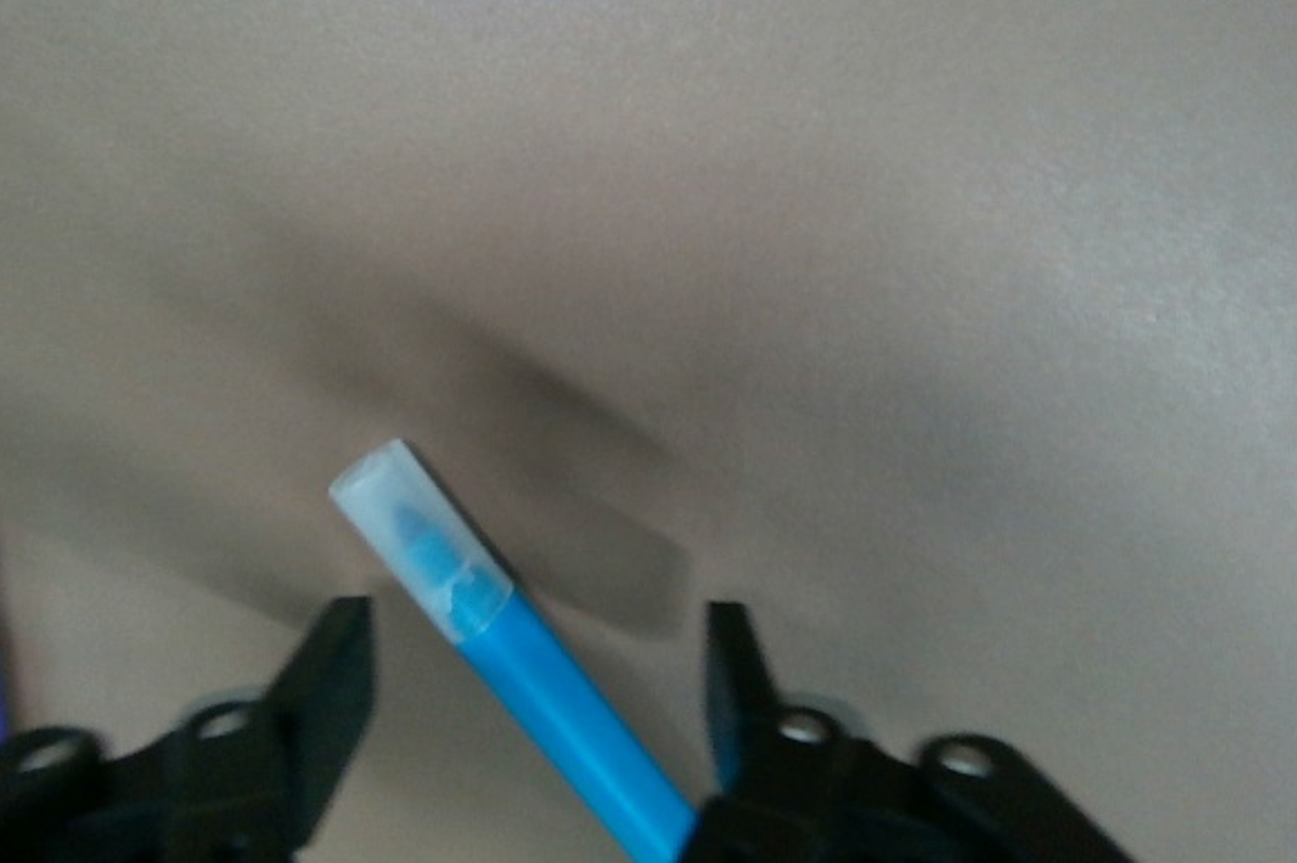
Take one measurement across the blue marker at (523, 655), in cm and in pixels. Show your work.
Physical span ≈ 1.5 cm
Endpoints: (488, 684), (554, 631)
Apparent span = √((554 − 488)² + (684 − 631)²) = 85 px
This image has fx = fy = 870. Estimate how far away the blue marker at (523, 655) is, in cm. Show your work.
Depth = focal length × physical span ÷ apparent span = 870 × 1.5 ÷ 85 = 15.4 cm
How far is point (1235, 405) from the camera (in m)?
0.152
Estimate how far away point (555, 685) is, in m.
0.162
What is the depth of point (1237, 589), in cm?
16.4
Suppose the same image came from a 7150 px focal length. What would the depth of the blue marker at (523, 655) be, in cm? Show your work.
Depth = focal length × physical span ÷ apparent span = 7150 × 1.5 ÷ 85 = 126.2 cm
